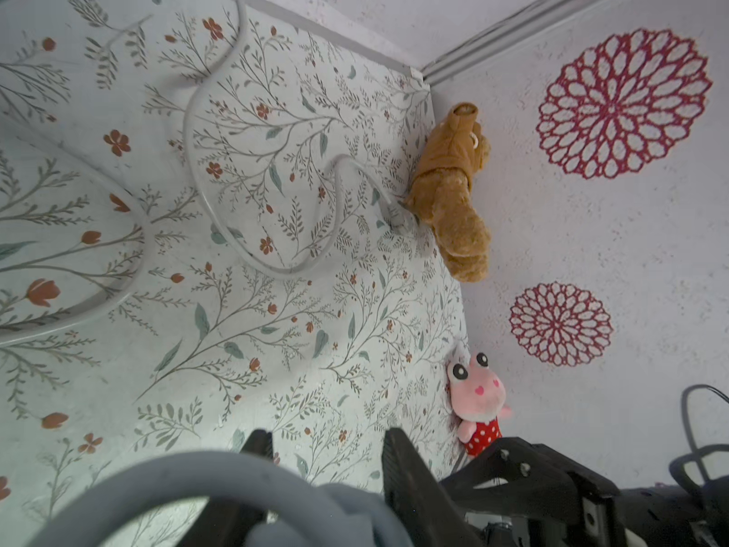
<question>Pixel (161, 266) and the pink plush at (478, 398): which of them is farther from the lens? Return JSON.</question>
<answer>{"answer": "pink plush at (478, 398)"}</answer>
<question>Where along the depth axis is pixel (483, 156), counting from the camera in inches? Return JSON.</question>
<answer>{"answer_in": 22.7}</answer>
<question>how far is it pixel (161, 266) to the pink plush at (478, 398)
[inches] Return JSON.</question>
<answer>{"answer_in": 22.5}</answer>
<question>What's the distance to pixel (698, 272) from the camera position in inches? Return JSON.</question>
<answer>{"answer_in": 21.8}</answer>
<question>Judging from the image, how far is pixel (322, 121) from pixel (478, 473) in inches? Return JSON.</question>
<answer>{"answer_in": 14.3}</answer>
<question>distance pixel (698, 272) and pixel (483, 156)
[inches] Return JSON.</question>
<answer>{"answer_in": 15.0}</answer>
